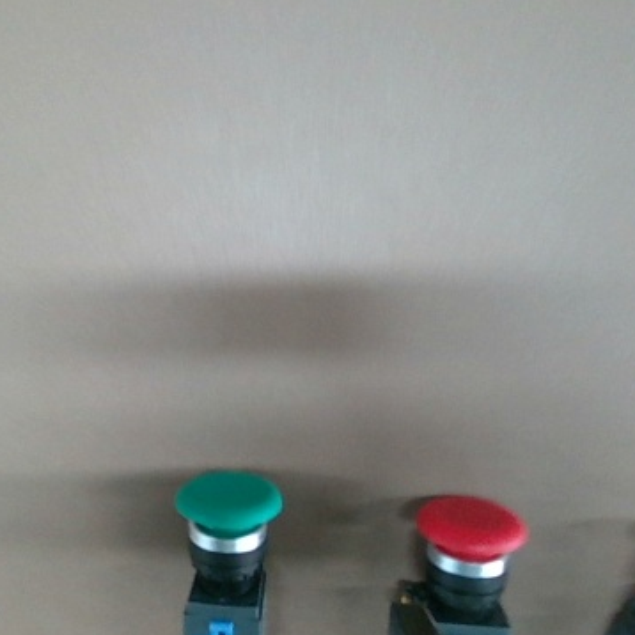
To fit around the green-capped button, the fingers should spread 3.9 cm.
